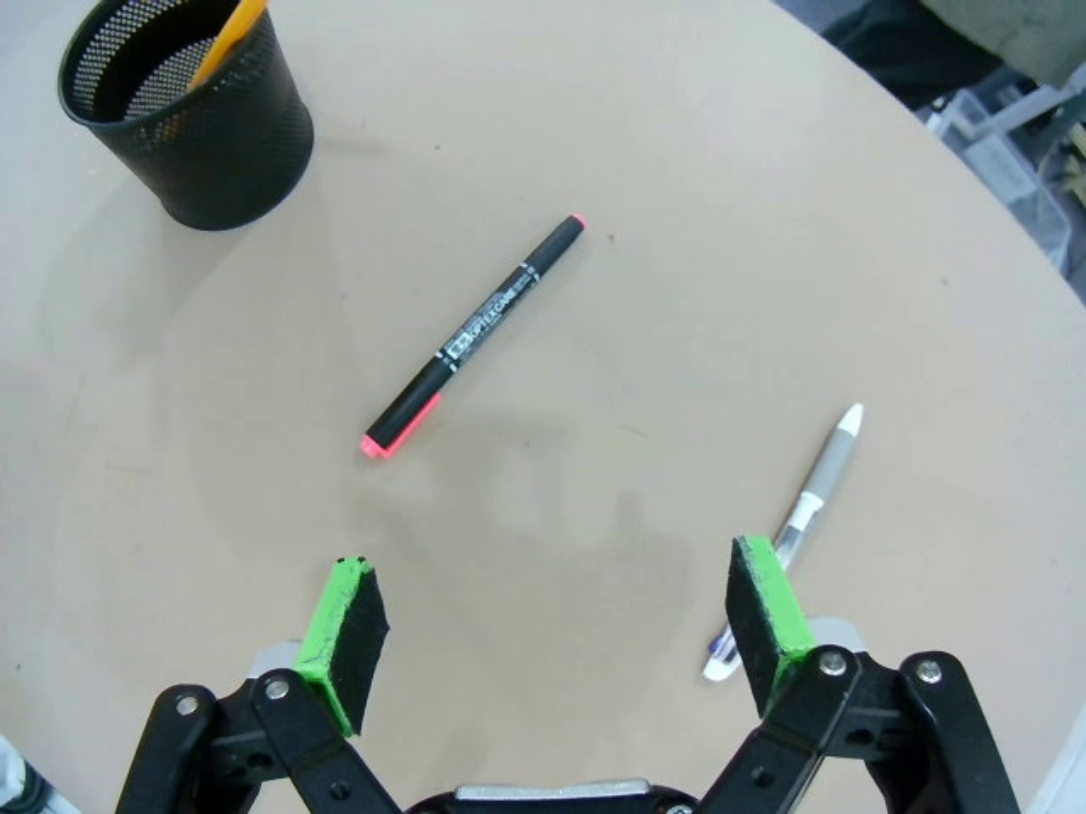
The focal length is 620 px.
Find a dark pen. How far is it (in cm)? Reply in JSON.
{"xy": [472, 336], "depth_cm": 24.0}
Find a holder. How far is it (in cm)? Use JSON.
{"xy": [189, 111], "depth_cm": 15.5}
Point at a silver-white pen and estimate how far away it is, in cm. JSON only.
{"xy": [798, 528], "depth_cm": 25.4}
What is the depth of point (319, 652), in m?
0.10
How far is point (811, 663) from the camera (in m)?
0.09
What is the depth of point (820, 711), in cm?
7.7
